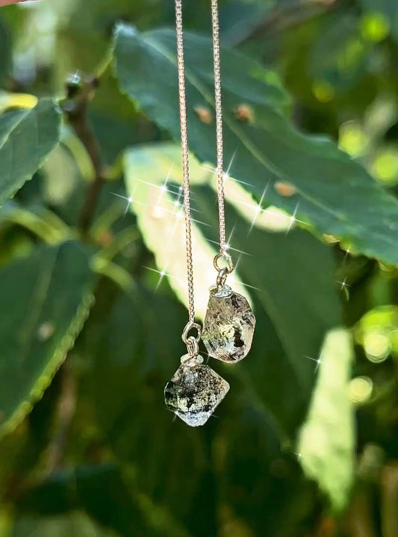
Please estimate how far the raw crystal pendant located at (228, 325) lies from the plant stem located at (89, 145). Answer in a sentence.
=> The vector from the raw crystal pendant located at (228, 325) to the plant stem located at (89, 145) has a length of 58 millimetres.
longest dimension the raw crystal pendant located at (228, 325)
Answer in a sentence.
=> Tip to tip, the raw crystal pendant located at (228, 325) measures about 11 millimetres.
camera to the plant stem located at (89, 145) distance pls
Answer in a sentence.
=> The photo places the plant stem located at (89, 145) at a depth of 183 millimetres.
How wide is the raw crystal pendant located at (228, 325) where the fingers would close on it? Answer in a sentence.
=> To fit around the raw crystal pendant located at (228, 325), the fingers should spread 8 millimetres.
